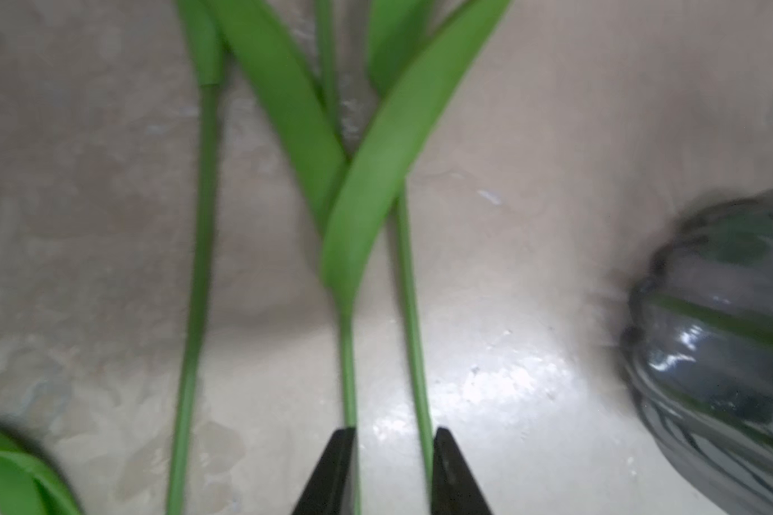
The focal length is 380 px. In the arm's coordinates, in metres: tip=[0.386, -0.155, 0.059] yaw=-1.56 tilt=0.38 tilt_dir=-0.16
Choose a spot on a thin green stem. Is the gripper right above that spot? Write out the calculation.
Thin green stem: pixel (208, 90)
Where the gripper would land: (380, 372)
Gap right in the image ≈ -0.055 m
Gap up in the image ≈ 0.092 m
Image right, in the arm's axes = (cos(yaw), sin(yaw)) = (cos(-1.56), sin(-1.56)) = (0.011, -1.000)
Image up, in the arm's axes = (-sin(yaw), cos(yaw)) = (1.000, 0.011)
Move = gap right · image right + gap up · image up = -0.055 · (0.011, -1.000) + 0.092 · (1.000, 0.011) = (0.091, 0.056) m
New position = tip + move = (0.386, -0.155) + (0.091, 0.056) = (0.477, -0.099) m
Length of the move = √(0.091² + 0.056²) = 0.107 m
Lined up (within 0.02 m)? 0.107 ≥ 0.02, so no
